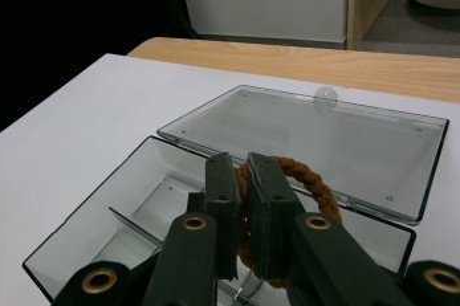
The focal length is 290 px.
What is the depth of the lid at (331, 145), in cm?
22.1
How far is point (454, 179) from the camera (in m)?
0.183
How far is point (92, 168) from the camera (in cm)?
29.4
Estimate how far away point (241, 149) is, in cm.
24.8
